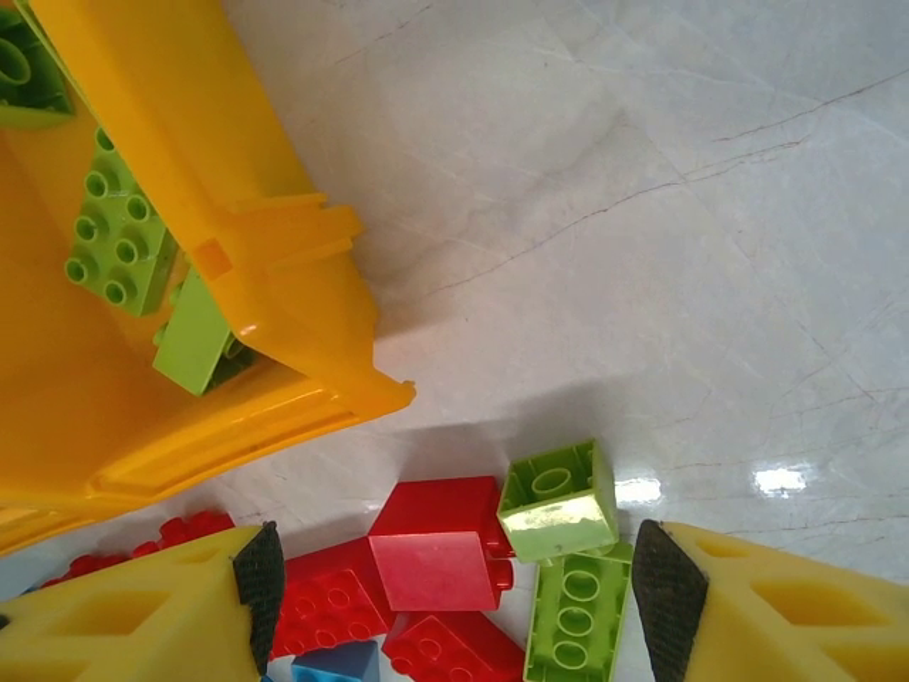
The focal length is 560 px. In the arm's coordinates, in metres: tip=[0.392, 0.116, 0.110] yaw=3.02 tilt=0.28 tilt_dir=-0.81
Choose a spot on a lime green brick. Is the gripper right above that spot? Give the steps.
Lime green brick: at (124, 249)
Spot straight below the gripper: (518, 367)
Gap right in the picture ≈ -0.133 m
Gap up in the picture ≈ 0.038 m
Picture right, in the arm's axes = (cos(yaw), sin(yaw)) = (cos(3.02), sin(3.02)) = (-0.993, 0.121)
Picture up, in the arm's axes = (-sin(yaw), cos(yaw)) = (-0.121, -0.993)
Move = gap right × picture right + gap up × picture up = -0.133 × (-0.993, 0.121) + 0.038 × (-0.121, -0.993) = (0.127, -0.054) m
Goal = tip + move = (0.392, 0.116) + (0.127, -0.054) = (0.519, 0.062) m
Length of the move = √(0.127² + (-0.054)²) = 0.138 m
Lined up (within 0.02 m)? 0.138 ≥ 0.02, so no
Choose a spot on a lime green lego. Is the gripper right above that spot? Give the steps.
Lime green lego: at (557, 505)
Spot straight below the gripper: (518, 367)
Gap right in the picture ≈ 0.015 m
Gap up in the picture ≈ -0.031 m
Picture right, in the arm's axes = (cos(yaw), sin(yaw)) = (cos(3.02), sin(3.02)) = (-0.993, 0.121)
Picture up, in the arm's axes = (-sin(yaw), cos(yaw)) = (-0.121, -0.993)
Move = gap right × picture right + gap up × picture up = 0.015 × (-0.993, 0.121) + (-0.031) × (-0.121, -0.993) = (-0.011, 0.033) m
Goal = tip + move = (0.392, 0.116) + (-0.011, 0.033) = (0.381, 0.149) m
Length of the move = √((-0.011)² + 0.033²) = 0.035 m
Lined up (within 0.02 m)? 0.035 ≥ 0.02, so no
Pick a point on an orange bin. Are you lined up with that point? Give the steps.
Orange bin: at (105, 439)
Spot straight below the gripper: (518, 367)
Gap right in the picture ≈ -0.137 m
Gap up in the picture ≈ -0.024 m
Picture right, in the arm's axes = (cos(yaw), sin(yaw)) = (cos(3.02), sin(3.02)) = (-0.993, 0.121)
Picture up, in the arm's axes = (-sin(yaw), cos(yaw)) = (-0.121, -0.993)
Move = gap right × picture right + gap up × picture up = -0.137 × (-0.993, 0.121) + (-0.024) × (-0.121, -0.993) = (0.139, 0.007) m
Goal = tip + move = (0.392, 0.116) + (0.139, 0.007) = (0.531, 0.123) m
Length of the move = √(0.139² + 0.007²) = 0.139 m
Lined up (within 0.02 m)? 0.139 ≥ 0.02, so no
